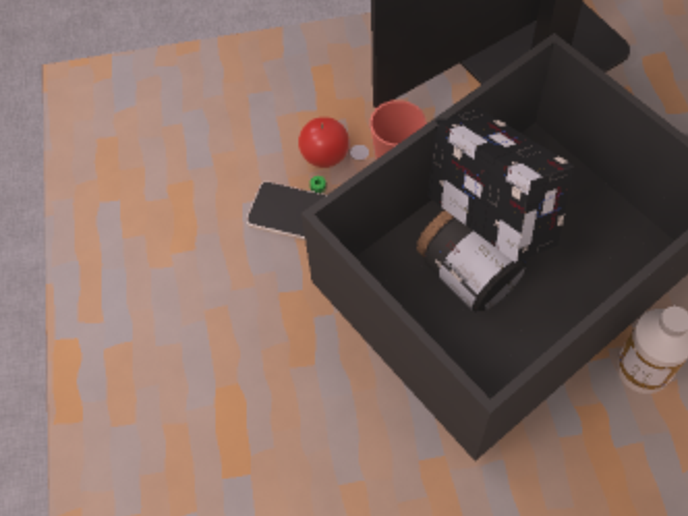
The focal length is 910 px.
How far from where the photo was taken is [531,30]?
1328 mm

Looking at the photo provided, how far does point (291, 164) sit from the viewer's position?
1.244 meters

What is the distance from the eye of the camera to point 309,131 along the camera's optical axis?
1195 mm

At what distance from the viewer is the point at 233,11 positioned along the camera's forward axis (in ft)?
7.187

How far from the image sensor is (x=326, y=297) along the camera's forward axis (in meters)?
1.145

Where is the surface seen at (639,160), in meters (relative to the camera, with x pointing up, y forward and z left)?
(0.121, 1.118, -0.366)

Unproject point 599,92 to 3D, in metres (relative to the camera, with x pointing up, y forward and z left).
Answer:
(0.202, 1.099, -0.312)

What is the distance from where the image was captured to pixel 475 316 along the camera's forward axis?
1124 mm

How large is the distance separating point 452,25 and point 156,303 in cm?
51.1

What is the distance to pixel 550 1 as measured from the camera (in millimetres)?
1182

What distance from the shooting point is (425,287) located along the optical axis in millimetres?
1145

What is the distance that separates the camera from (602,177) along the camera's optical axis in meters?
1.206

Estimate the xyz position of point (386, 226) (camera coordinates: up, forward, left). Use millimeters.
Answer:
(40, 1167, -55)
